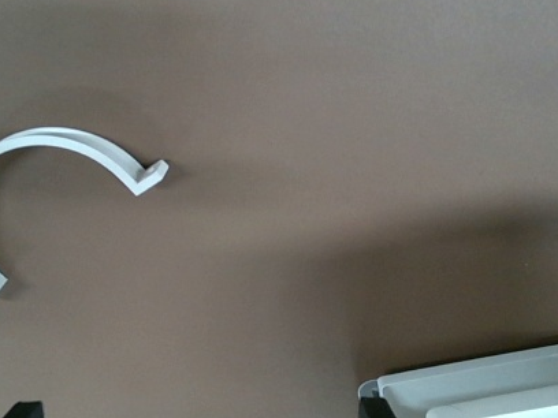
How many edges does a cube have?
A cube has 12 edges.
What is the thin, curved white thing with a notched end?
It is a curved white strip with a small hook at its end, only partly in view.
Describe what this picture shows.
A plain brown surface is seen with part of a curved white piece at the left, a pale tray-like object at the lower right, and dark gripper tips at the bottom edge.
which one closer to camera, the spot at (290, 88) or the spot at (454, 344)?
spot at (290, 88)
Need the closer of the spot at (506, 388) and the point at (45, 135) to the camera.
point at (45, 135)
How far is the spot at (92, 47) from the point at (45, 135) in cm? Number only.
7.1
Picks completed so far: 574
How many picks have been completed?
574 picks
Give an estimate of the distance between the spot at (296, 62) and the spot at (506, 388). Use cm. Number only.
33.4
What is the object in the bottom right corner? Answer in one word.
Tray
